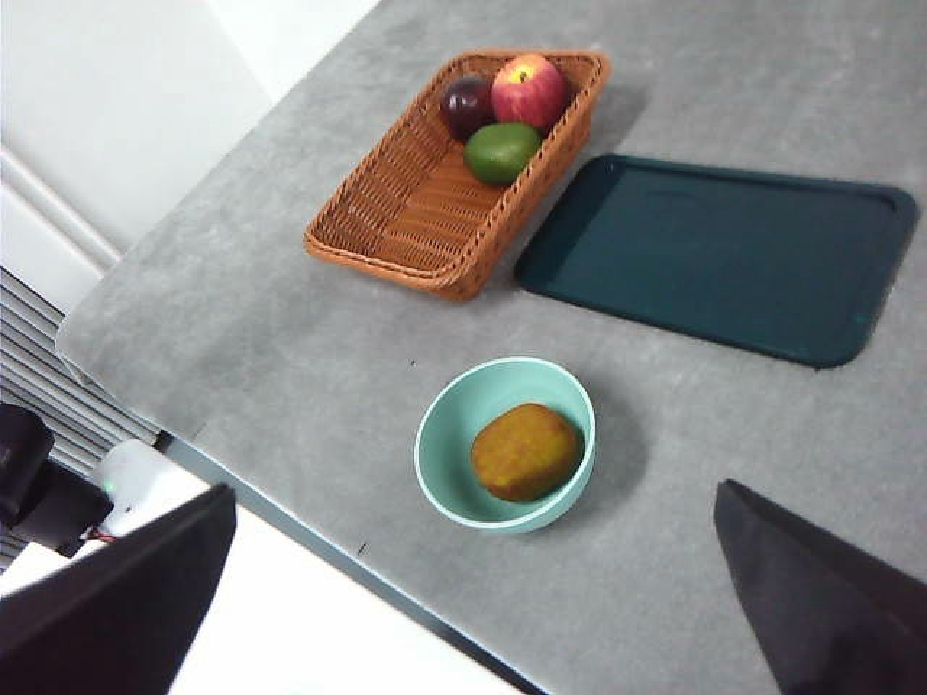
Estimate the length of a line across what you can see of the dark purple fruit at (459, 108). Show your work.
True size ≈ 5.2 cm
Edge pixels: (440, 111), (491, 105)
Size in the image = √((491 − 440)² + (111 − 105)²) = 51 px
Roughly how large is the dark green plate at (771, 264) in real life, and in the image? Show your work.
True size ≈ 26.7 cm
Edge pixels: (558, 202), (888, 285)
Size in the image = √((888 − 558)² + (285 − 202)²) = 340 px
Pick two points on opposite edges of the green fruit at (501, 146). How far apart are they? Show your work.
True size ≈ 6.0 cm
Edge pixels: (478, 177), (519, 123)
Size in the image = √((519 − 478)² + (177 − 123)²) = 68 px
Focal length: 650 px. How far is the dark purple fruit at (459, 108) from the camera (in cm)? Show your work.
Distance from the camera = focal length × true size / size in the image = 650 × 5.2 / 51 = 66.3 cm
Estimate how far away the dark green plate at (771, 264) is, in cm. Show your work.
Distance from the camera = focal length × true size / size in the image = 650 × 26.7 / 340 = 51.0 cm
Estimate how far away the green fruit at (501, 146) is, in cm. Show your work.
Distance from the camera = focal length × true size / size in the image = 650 × 6.0 / 68 = 57.4 cm
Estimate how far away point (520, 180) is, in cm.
53.7
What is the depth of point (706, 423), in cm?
42.6
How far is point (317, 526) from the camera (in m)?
0.487
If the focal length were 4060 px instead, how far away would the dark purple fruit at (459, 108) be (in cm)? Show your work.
Distance from the camera = focal length × true size / size in the image = 4060 × 5.2 / 51 = 414.0 cm
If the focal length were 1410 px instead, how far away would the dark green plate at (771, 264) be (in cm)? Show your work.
Distance from the camera = focal length × true size / size in the image = 1410 × 26.7 / 340 = 110.7 cm
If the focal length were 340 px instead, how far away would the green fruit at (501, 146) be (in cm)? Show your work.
Distance from the camera = focal length × true size / size in the image = 340 × 6.0 / 68 = 30.0 cm
